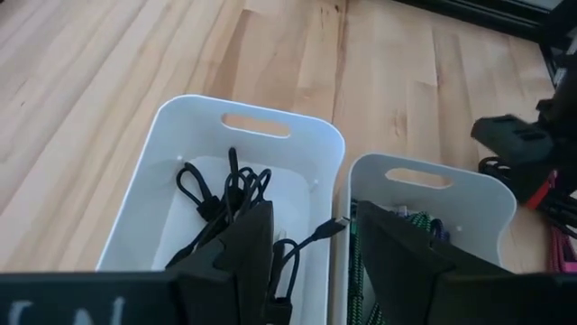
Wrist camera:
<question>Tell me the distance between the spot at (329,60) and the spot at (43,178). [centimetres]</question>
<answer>32.4 cm</answer>
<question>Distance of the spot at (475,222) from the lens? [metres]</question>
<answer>0.253 m</answer>
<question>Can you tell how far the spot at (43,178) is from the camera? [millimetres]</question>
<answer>247 mm</answer>
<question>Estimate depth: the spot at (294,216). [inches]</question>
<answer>10.5 in</answer>
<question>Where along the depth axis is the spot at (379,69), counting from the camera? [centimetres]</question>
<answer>38.2 cm</answer>
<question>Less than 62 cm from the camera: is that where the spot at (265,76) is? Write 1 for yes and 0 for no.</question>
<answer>1</answer>
